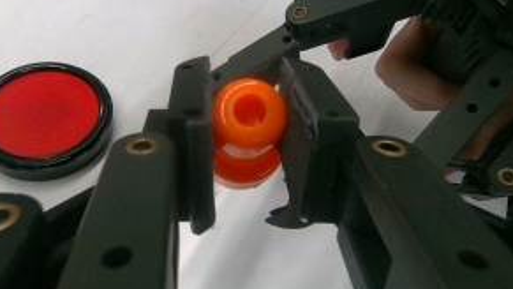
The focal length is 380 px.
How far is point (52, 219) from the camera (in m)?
0.074
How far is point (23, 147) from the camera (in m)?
0.183
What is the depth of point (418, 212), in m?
0.061
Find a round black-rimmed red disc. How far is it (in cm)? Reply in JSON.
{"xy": [41, 117], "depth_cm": 19.4}
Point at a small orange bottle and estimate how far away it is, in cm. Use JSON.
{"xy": [247, 103], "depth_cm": 10.6}
